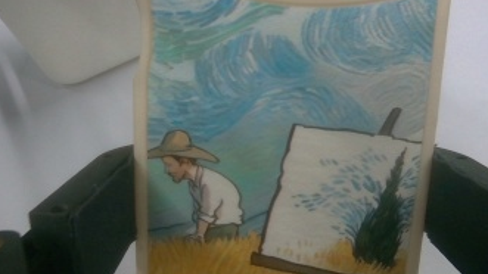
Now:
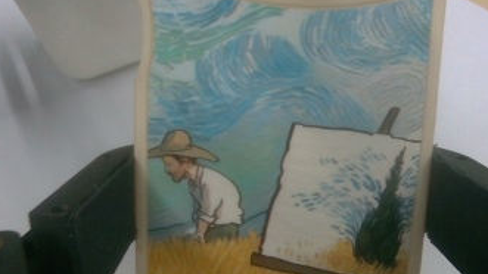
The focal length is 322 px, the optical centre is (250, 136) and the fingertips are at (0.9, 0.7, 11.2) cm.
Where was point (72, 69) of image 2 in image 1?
[59, 74]
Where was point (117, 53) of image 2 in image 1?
[103, 56]
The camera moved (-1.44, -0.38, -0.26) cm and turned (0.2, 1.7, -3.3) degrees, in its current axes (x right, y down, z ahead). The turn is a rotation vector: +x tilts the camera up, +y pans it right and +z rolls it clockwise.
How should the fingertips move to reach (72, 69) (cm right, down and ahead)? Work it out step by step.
Match in image 1: (59, 74)
Lens distortion: small
With the camera's turn undone = (59, 74) rotated by (-0.2, -1.7, 3.3) degrees = (50, 63)
Parallax in x = 50 − 72 = -22 px
Pixels from centre = 50 − 250 = -200 px
Depth = (focal length × move right − pixels from centre × move ahead) ÷ parallax = (322 × (-1.44) − (-200) × (-0.26)) ÷ (-22) = (-463.68 − 52) ÷ (-22) = -515.68 ÷ (-22) = 23.4 cm
Right of the camera = (x − centre x) × depth ÷ focal length = (72 − 250) × 23.4 ÷ 322 = -12.9 cm
Down from the camera = (y − centre y) × depth ÷ focal length = (69 − 136) × 23.4 ÷ 322 = -4.9 cm
Offset = (right, down, depth) − fingertips = (-12.9, -4.9, 23.4) − (0.9, 0.7, 11.2) = (-13.8, -5.6, 12.2) cm
Is that point where the fingertips would close? no
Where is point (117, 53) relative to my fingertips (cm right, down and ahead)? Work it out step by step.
Match in image 1: (103, 56)
Lens distortion: small
With the camera's turn undone = (103, 56) rotated by (-0.2, -1.7, 3.3) degrees = (96, 47)
Parallax in x = 96 − 117 = -21 px
Pixels from centre = 96 − 250 = -154 px
Depth = (focal length × move right − pixels from centre × move ahead) ÷ parallax = (322 × (-1.44) − (-154) × (-0.26)) ÷ (-21) = (-463.68 − 40.04) ÷ (-21) = -503.72 ÷ (-21) = 24.0 cm
Right of the camera = (x − centre x) × depth ÷ focal length = (117 − 250) × 24.0 ÷ 322 = -9.9 cm
Down from the camera = (y − centre y) × depth ÷ focal length = (53 − 136) × 24.0 ÷ 322 = -6.2 cm
Offset = (right, down, depth) − fingertips = (-9.9, -6.2, 24.0) − (0.9, 0.7, 11.2) = (-10.8, -6.9, 12.8) cm
Is that point where the fingertips would close? no
